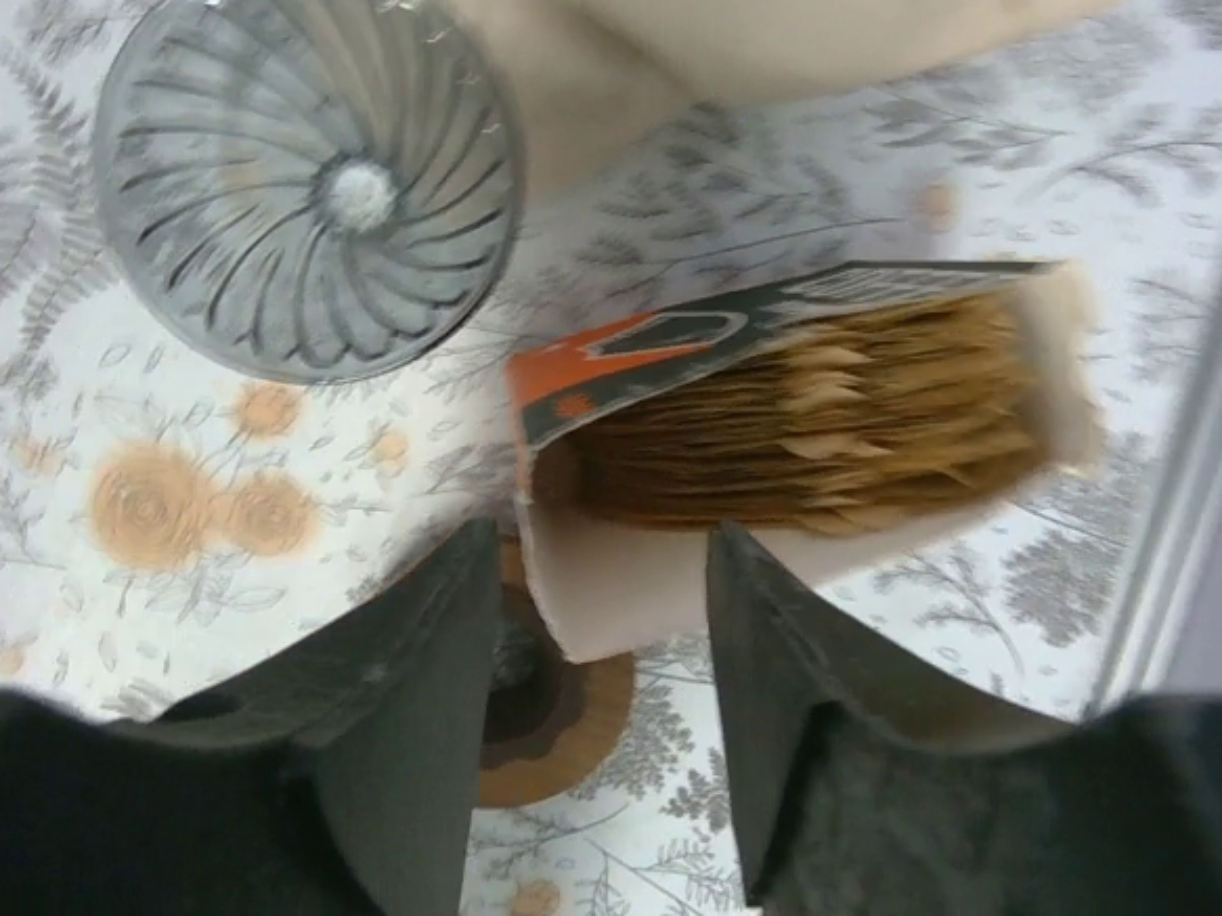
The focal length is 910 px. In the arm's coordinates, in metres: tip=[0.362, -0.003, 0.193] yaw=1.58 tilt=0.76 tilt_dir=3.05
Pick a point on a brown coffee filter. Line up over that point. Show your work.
Brown coffee filter: pixel (860, 428)
Spot straight below the gripper: (560, 411)
Error right in the picture ≈ 0.069 m
Error up in the picture ≈ 0.007 m
Picture right, in the arm's axes = (cos(yaw), sin(yaw)) = (cos(1.58), sin(1.58)) = (-0.009, 1.000)
Picture up, in the arm's axes = (-sin(yaw), cos(yaw)) = (-1.000, -0.009)
Move = error right × picture right + error up × picture up = 0.069 × (-0.009, 1.000) + 0.007 × (-1.000, -0.009) = (-0.008, 0.069) m
New position = tip + move = (0.362, -0.003) + (-0.008, 0.069) = (0.354, 0.066) m
Length of the move = √((-0.008)² + 0.069²) = 0.069 m
Already lined up (within 0.02 m)? 0.069 ≥ 0.02, so no
